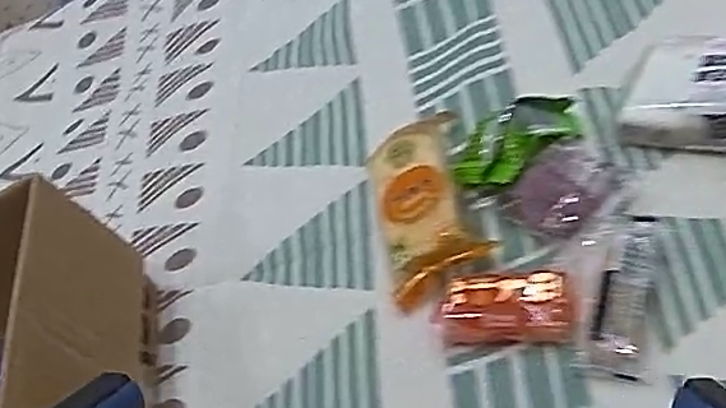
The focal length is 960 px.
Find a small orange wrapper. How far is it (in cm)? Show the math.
Location: (503, 307)
Endpoints: (439, 310), (578, 305)
Apparent span = √((578 − 439)² + (310 − 305)²) = 139 px
Physical span ≈ 5.5 cm
Depth = focal length × physical span ÷ apparent span = 960 × 5.5 ÷ 139 = 38.0 cm
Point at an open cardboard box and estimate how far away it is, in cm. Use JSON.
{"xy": [70, 263], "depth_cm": 39.8}
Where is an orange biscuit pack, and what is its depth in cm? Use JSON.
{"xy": [420, 205], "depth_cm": 41.7}
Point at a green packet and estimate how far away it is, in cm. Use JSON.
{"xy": [513, 142], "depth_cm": 41.3}
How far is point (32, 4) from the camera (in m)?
1.060
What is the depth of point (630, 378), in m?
0.334
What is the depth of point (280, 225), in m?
0.475
